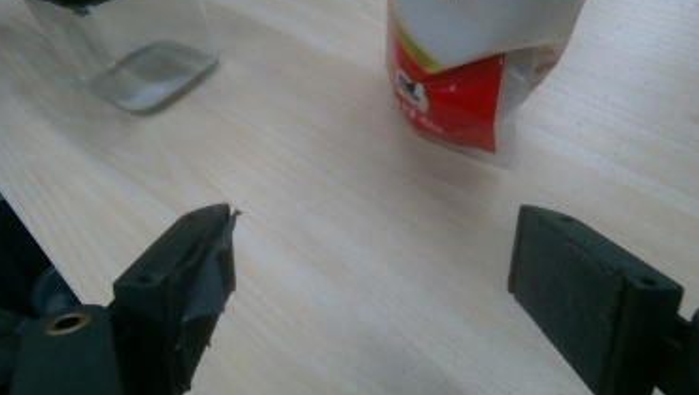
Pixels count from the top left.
### distance camera the surface at [520, 68]
Give it in cm.
14.9 centimeters

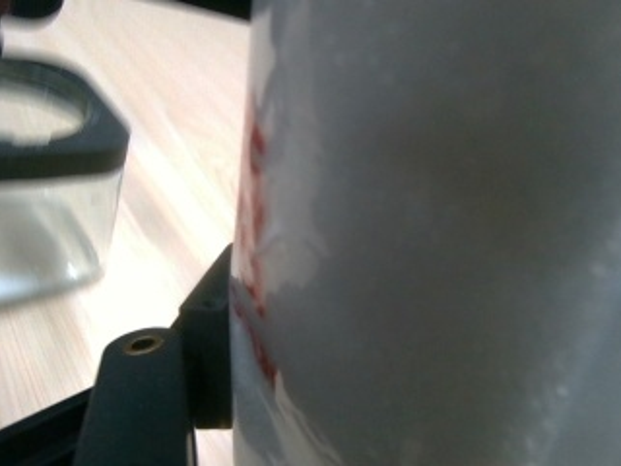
### distance camera the surface at [51, 204]
Give it in cm.
25.1 centimeters

